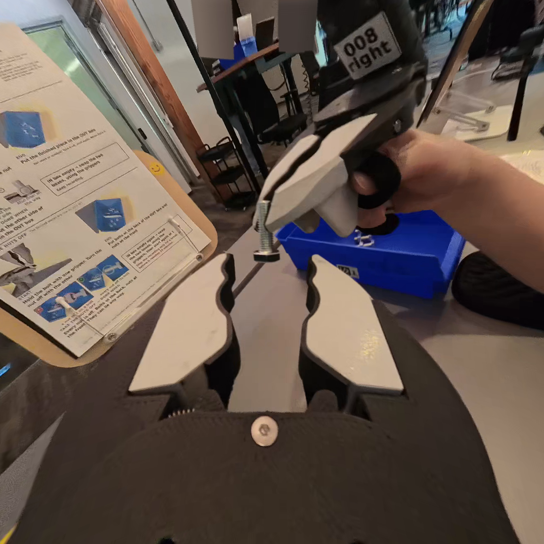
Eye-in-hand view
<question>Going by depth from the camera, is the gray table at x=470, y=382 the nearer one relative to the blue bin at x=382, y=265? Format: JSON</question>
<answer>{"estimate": true}</answer>
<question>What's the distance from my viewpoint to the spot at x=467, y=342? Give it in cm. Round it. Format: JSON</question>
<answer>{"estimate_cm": 30}</answer>
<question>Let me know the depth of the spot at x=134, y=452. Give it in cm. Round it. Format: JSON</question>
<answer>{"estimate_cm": 5}</answer>
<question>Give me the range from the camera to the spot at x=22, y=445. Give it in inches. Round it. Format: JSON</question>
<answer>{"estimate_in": 57}</answer>
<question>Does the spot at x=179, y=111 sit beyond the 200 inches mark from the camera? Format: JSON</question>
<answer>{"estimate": false}</answer>
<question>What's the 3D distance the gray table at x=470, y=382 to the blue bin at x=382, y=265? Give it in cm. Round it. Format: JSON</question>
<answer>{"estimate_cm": 18}</answer>
